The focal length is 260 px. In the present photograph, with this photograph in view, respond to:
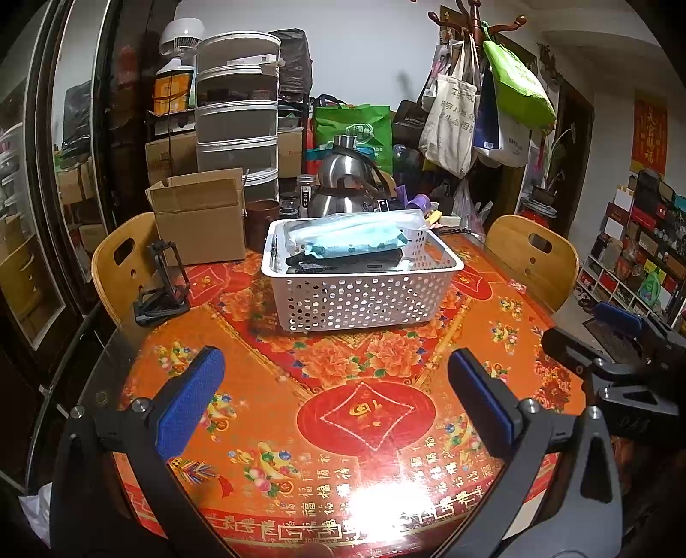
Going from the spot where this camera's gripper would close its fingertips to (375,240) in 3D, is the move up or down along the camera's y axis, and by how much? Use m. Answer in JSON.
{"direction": "up", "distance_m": 0.080}

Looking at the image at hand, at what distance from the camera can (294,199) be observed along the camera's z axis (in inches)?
28.37

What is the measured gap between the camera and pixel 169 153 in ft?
2.896

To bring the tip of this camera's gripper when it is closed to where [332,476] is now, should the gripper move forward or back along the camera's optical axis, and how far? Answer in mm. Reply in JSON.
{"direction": "forward", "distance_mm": 94}

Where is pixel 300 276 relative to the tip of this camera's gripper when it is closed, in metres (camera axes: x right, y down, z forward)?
(-0.045, -0.028, 0.205)

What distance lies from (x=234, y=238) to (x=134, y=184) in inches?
32.94

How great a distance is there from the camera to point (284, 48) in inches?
31.75

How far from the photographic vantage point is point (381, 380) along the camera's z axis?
13.58 inches

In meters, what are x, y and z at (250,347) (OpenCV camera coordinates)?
(-0.134, 0.119, 0.381)

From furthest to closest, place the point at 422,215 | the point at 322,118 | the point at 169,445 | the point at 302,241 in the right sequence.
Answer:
the point at 322,118
the point at 422,215
the point at 302,241
the point at 169,445

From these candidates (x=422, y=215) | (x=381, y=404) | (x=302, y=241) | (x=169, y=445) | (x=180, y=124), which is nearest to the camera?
(x=169, y=445)

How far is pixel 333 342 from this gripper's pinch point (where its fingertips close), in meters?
0.284

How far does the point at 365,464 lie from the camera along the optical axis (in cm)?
23.8

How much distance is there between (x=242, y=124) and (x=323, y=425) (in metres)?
0.658

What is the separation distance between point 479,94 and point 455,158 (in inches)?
11.32

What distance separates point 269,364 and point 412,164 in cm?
123.7

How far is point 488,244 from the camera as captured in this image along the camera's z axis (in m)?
0.869

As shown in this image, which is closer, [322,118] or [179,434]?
[179,434]

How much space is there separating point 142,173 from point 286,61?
81.5 centimetres

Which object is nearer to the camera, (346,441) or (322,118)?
(346,441)

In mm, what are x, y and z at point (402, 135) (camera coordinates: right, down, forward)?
(348, -712, 1225)

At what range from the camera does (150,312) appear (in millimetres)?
386

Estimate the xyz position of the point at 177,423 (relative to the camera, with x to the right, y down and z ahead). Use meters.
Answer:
(-0.054, 0.052, 0.067)

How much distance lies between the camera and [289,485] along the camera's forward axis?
211 millimetres

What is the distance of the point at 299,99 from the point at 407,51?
35.85 inches

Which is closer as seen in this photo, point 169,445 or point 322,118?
point 169,445

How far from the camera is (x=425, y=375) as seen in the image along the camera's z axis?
35.1 cm
